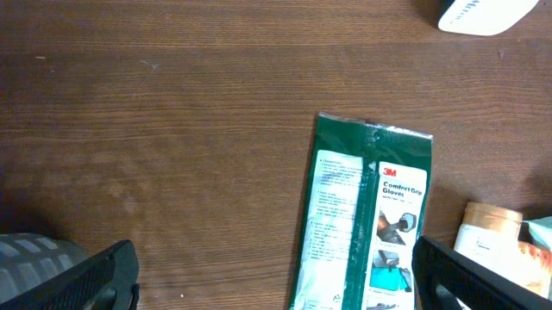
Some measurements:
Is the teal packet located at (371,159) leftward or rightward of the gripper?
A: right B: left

A

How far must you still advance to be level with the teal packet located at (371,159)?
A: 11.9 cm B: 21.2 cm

B

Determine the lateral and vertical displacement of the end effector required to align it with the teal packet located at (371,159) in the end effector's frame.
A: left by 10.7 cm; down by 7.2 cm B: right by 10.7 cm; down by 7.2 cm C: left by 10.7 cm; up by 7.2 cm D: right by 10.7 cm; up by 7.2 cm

B

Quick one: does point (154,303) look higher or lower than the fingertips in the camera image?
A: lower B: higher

A

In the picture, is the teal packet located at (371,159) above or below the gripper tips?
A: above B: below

A

